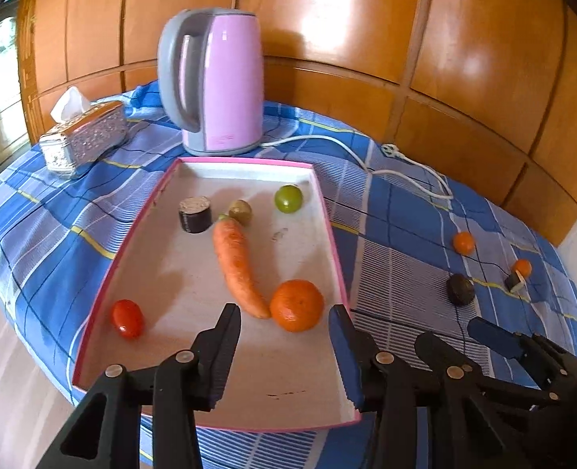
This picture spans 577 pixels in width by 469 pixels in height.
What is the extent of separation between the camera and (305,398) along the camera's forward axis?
140mm

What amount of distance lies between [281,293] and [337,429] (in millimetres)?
108

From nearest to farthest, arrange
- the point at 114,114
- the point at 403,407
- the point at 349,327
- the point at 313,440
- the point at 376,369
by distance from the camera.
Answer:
the point at 403,407 → the point at 376,369 → the point at 349,327 → the point at 313,440 → the point at 114,114

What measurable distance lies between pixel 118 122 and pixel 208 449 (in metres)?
0.535

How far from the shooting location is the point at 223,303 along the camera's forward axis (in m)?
0.188

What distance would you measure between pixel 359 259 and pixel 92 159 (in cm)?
47.3

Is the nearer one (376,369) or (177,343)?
(376,369)

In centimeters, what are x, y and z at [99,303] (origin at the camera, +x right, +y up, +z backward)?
(-14.2, -5.0, -13.9)

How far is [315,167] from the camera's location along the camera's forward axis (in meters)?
0.368

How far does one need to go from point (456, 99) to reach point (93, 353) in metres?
0.677

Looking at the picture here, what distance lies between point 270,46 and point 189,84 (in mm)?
261

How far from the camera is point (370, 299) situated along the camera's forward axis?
0.213m

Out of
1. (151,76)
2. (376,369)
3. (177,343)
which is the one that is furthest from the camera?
(151,76)

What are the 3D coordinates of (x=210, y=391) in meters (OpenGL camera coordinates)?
(-0.024, -0.048, -0.061)

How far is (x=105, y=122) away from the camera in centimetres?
33.0

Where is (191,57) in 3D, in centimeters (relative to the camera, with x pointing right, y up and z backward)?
(-12.8, 24.2, -24.9)

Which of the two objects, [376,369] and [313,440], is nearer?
[376,369]

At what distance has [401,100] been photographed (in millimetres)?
428

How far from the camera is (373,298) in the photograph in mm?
214

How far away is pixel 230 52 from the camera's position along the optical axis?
10.35 inches

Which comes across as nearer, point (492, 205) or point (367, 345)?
point (367, 345)

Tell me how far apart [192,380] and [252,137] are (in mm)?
372

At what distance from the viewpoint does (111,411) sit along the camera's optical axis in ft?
0.136
